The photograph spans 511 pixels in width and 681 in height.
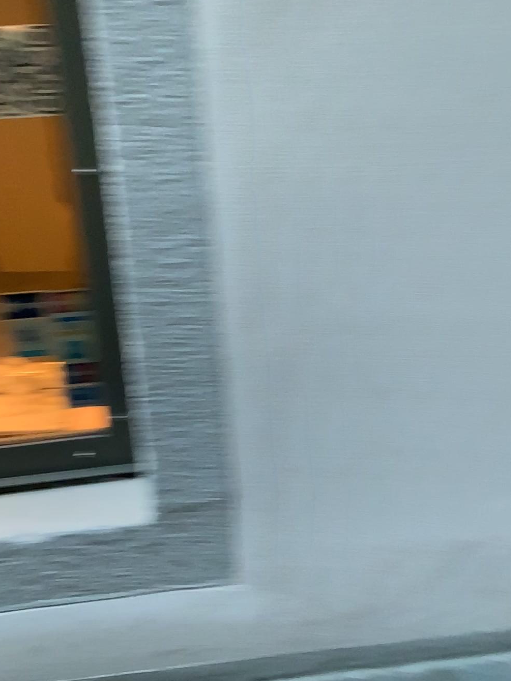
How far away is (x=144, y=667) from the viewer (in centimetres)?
161

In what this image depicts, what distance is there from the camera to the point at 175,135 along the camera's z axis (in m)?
1.30

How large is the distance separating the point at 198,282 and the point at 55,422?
1.62 ft

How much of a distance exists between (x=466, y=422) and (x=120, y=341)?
0.64m

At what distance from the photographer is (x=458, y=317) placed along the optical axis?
1.45m

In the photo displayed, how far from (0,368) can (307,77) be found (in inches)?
42.7

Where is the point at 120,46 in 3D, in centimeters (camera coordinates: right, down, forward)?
(-21, -45, 125)

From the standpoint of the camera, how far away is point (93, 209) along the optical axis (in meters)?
1.49

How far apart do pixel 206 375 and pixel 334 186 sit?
39cm

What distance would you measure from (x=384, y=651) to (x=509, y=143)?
3.28 ft

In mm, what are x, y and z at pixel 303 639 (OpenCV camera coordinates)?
(93, 581, 1632)

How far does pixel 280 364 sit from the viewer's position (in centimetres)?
144

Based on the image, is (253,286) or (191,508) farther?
(191,508)

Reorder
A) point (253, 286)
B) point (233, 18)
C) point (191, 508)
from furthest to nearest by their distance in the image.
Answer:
point (191, 508), point (253, 286), point (233, 18)

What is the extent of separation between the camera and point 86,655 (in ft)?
5.20

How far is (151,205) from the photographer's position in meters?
1.33

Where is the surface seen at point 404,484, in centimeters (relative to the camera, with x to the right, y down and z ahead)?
(28, 27, 155)

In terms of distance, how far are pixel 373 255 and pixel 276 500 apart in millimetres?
482

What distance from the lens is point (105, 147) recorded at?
4.44ft

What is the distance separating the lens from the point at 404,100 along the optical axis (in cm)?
131

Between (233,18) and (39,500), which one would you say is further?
(39,500)

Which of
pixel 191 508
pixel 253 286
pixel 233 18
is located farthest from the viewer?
pixel 191 508
